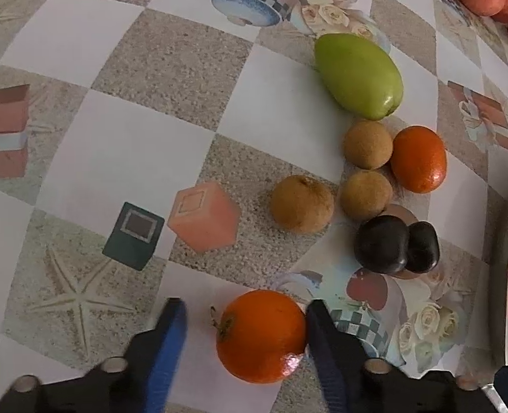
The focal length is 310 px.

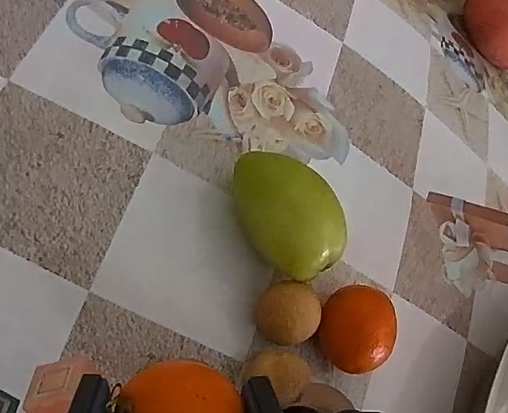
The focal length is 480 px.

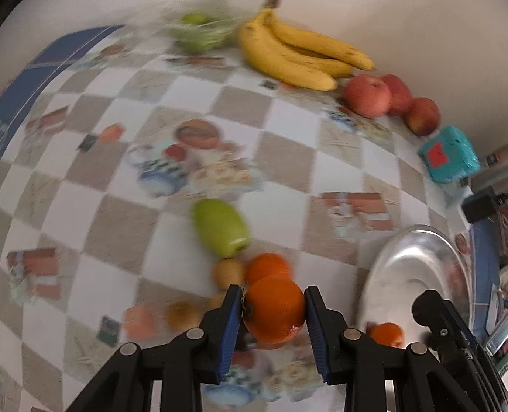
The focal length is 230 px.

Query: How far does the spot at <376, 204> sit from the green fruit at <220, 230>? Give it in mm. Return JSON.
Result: {"result_mm": 191}
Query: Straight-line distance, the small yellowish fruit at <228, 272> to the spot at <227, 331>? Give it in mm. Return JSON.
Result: {"result_mm": 92}
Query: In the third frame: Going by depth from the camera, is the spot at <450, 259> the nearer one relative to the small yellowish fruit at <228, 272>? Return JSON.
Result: {"result": false}
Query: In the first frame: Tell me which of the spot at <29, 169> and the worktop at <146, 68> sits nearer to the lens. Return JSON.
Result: {"result": "spot at <29, 169>"}
